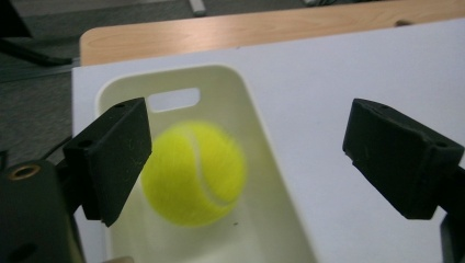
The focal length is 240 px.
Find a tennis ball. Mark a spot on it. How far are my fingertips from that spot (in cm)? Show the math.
Where the fingertips would meet: at (243, 121), depth: about 10.8 cm
Tennis ball: at (192, 175), depth: about 15.4 cm
Forward = object depth - fingertip depth = 15.4 - 10.8 = 4.6 cm
Right of the fingertips: about -3.1 cm
Down from the fingertips: about 3.3 cm
Total distance = sqrt(forward^2 + right^2 + down^2) = sqrt(4.6^2 + (-3.1)^2 + 3.3^2) = 6.5 cm
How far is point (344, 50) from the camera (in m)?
0.353
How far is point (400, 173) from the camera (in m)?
0.072
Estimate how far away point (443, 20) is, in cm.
47.9
